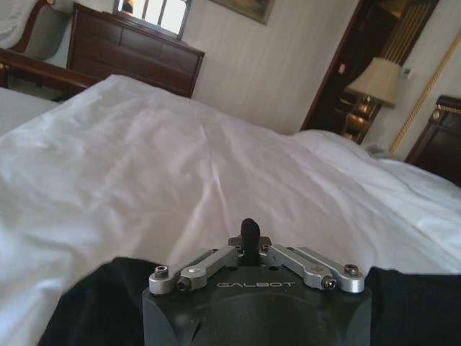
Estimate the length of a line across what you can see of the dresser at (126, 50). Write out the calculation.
Actual span ≈ 115.8 cm
Opposite edges: (71, 39), (200, 65)
Apparent span = √((200 - 71)² + (65 - 39)²) = 132 px
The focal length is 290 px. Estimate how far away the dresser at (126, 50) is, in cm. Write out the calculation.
Depth = focal length · actual span / apparent span = 290 · 115.8 / 132 = 254.4 cm
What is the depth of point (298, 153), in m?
1.180
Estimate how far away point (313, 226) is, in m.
0.600
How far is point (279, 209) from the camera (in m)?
0.614
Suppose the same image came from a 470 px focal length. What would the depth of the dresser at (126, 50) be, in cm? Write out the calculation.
Depth = focal length · actual span / apparent span = 470 · 115.8 / 132 = 412.3 cm
